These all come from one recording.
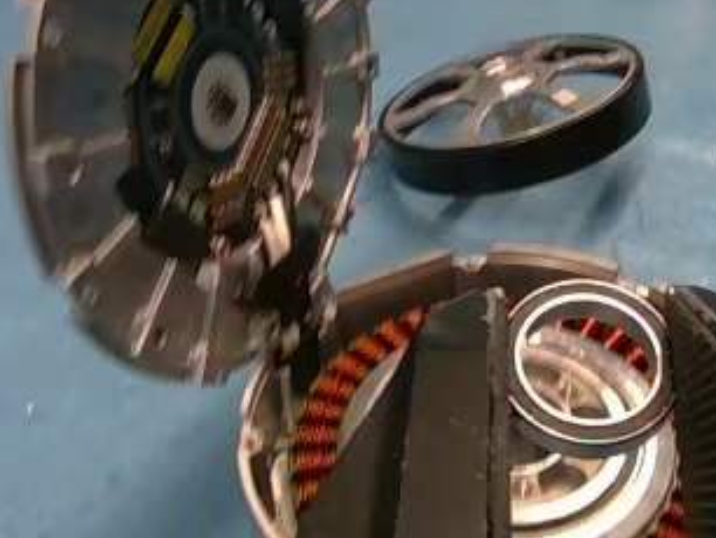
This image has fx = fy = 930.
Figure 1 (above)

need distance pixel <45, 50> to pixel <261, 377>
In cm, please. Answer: 7.4 centimetres.
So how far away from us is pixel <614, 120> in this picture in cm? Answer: 24.6 centimetres.
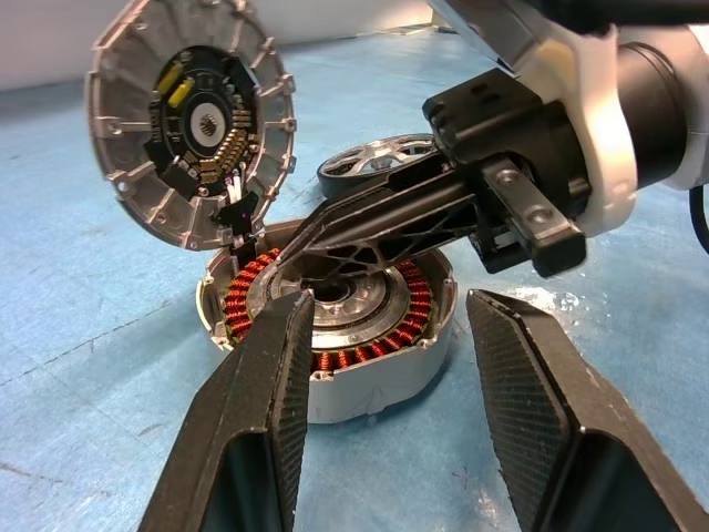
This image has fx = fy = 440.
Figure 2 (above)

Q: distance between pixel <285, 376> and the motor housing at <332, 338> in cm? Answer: 6.8 centimetres.
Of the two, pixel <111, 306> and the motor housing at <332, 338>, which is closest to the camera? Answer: The motor housing at <332, 338>.
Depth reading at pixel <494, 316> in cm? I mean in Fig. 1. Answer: 9.2 centimetres.
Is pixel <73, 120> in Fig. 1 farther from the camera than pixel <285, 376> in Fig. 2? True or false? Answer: True.
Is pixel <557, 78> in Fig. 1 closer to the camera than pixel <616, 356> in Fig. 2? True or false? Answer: False.
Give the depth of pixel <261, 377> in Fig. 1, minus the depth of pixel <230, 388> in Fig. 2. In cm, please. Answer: 10.0 centimetres.
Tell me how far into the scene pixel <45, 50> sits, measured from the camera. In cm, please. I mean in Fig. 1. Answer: 11.5 centimetres.
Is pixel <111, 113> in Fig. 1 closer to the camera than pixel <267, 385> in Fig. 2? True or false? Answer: False.
